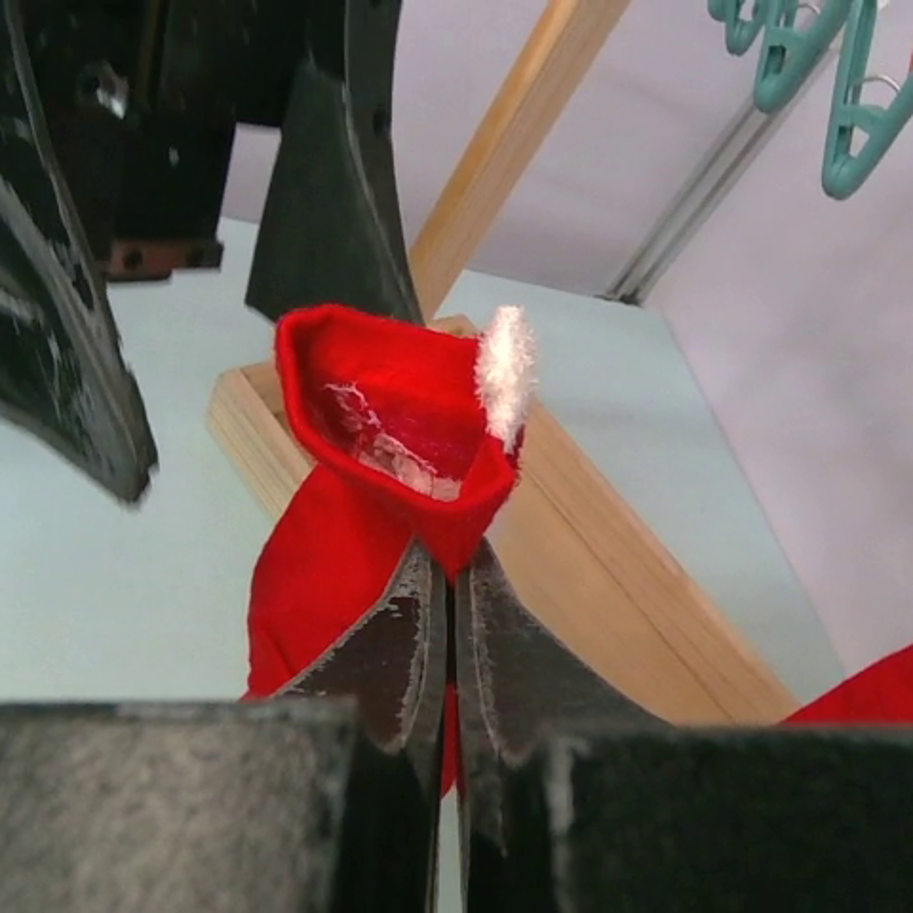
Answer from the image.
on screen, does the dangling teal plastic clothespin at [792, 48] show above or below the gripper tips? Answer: above
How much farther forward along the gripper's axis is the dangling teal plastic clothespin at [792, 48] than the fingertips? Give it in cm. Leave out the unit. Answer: 21.0
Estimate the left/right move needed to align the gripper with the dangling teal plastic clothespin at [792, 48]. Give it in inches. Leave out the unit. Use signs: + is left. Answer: -4.7
